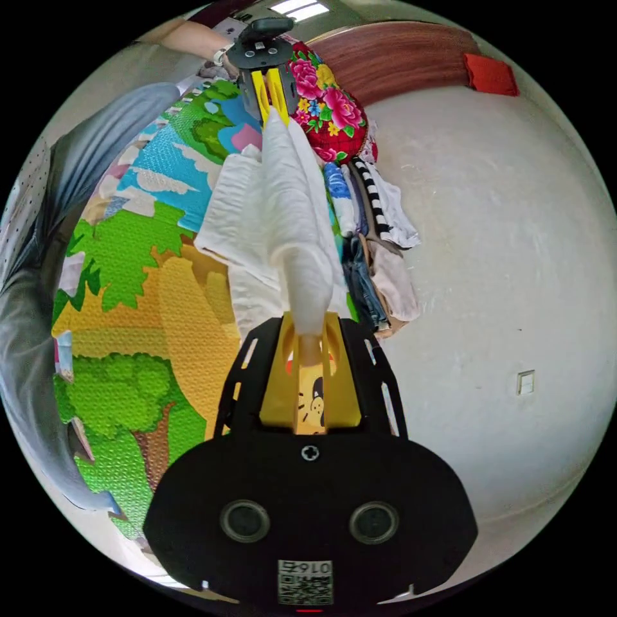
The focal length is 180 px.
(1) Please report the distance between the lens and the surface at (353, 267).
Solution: 73.3 cm
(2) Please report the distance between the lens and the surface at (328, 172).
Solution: 83.1 cm
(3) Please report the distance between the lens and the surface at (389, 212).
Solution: 76.8 cm
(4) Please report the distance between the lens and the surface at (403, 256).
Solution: 107.3 cm
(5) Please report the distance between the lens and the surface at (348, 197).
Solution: 81.9 cm
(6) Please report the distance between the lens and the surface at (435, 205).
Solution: 91.2 cm
